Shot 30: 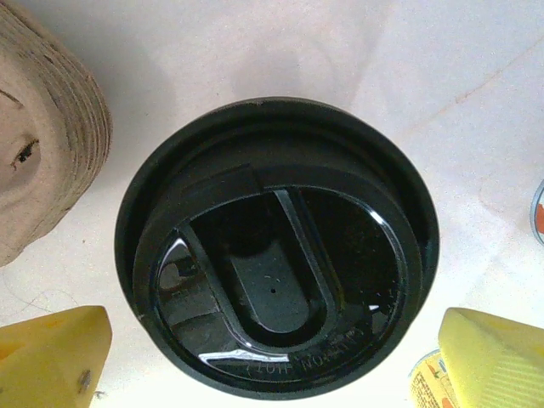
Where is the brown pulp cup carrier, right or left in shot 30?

left

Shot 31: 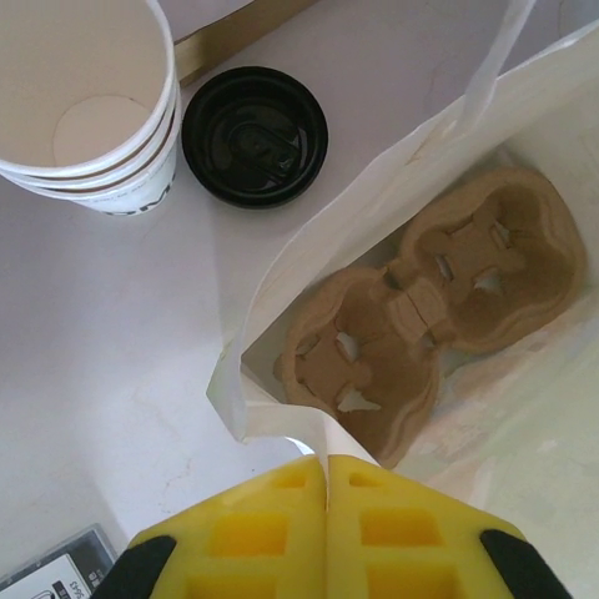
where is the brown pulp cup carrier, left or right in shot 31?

right

